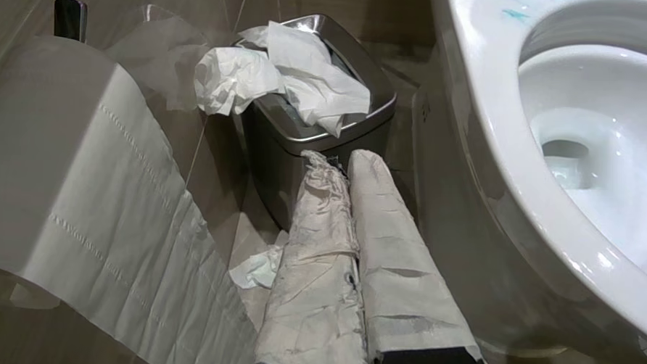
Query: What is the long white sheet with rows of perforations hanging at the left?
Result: Toilet paper
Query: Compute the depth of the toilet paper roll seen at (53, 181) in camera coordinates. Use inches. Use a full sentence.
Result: The depth at the toilet paper roll seen at (53, 181) is 6.8 in.
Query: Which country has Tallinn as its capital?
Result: Estonia
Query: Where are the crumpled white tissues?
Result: Some are on top of the bin, and another is on the floor beside it.
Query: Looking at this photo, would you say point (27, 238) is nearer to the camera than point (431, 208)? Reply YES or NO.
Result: YES
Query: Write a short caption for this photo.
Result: Robot gripper reaching toward a bathroom bin
